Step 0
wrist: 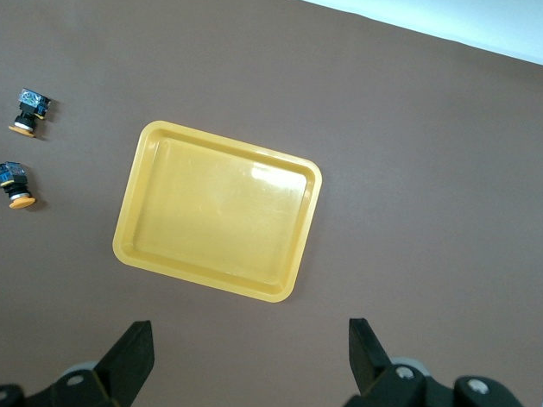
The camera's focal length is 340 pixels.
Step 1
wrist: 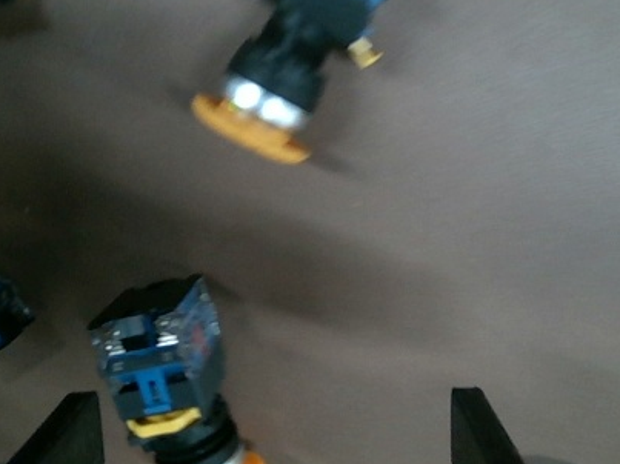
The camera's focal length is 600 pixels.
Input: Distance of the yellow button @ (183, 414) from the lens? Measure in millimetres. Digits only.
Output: 191
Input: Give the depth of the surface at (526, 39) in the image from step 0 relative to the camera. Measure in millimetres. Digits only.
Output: 602
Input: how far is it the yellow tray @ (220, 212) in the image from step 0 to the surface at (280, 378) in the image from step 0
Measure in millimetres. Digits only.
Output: 335
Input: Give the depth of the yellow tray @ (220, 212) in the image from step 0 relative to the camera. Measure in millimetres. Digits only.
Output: 622
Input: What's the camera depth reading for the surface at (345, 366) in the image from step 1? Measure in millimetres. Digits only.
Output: 221
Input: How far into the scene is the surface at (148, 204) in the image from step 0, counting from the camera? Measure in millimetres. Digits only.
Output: 621
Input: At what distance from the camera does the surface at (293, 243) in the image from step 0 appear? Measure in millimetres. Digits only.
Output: 616
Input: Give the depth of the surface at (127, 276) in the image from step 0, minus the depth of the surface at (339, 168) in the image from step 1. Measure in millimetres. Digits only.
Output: 420
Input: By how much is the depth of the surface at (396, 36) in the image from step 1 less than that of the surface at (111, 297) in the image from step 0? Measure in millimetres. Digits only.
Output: 434
